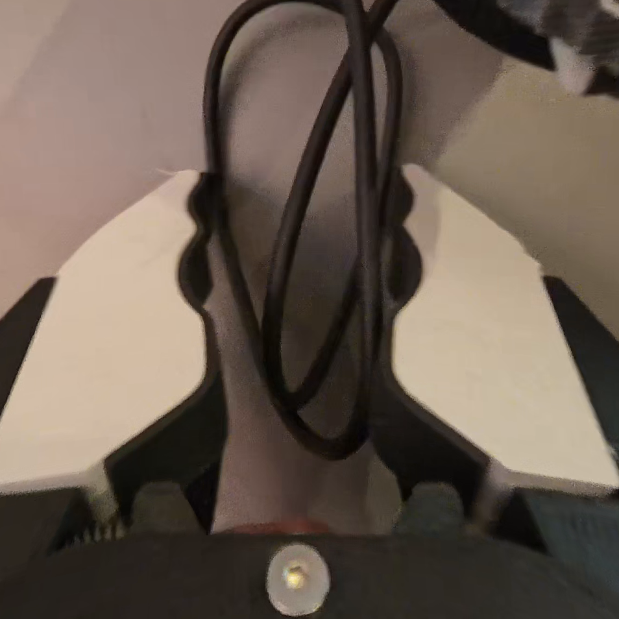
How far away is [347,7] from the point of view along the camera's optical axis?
9.8 centimetres

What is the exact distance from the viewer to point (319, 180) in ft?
0.462

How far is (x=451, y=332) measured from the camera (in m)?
0.082

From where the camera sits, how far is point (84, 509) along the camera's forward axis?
0.219 ft

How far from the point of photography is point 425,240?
99 mm

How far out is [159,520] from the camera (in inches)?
2.41

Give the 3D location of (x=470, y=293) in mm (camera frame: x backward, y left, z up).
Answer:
(-89, -27, 3)

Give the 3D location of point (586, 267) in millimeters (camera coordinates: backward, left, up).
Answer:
(-146, -77, 13)

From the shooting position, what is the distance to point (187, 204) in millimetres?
108

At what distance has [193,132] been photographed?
138mm

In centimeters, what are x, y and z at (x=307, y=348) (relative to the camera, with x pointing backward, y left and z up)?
(-15.0, 0.1, -0.9)

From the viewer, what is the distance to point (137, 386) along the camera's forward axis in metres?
0.074
